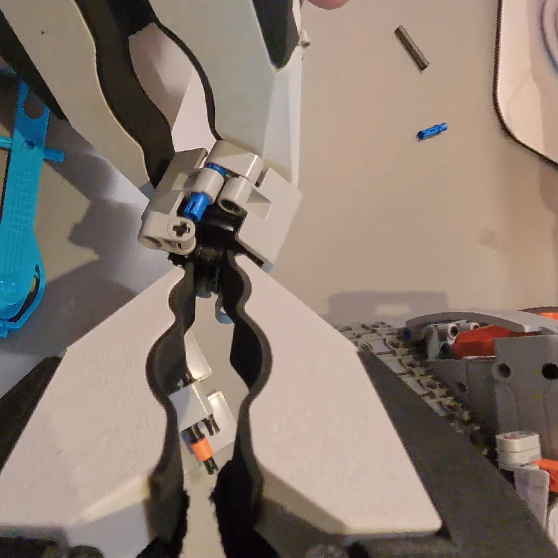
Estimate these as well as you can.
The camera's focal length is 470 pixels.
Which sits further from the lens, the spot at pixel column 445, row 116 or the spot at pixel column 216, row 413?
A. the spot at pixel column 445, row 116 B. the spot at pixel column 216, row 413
A
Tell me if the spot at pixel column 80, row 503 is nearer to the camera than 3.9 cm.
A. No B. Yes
A
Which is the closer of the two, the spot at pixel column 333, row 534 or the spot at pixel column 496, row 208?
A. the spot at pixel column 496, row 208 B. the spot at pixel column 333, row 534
B
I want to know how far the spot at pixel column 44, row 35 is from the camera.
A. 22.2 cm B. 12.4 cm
B
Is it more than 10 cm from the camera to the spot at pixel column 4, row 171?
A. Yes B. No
A
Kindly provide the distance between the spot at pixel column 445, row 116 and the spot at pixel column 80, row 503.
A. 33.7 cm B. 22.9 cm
A
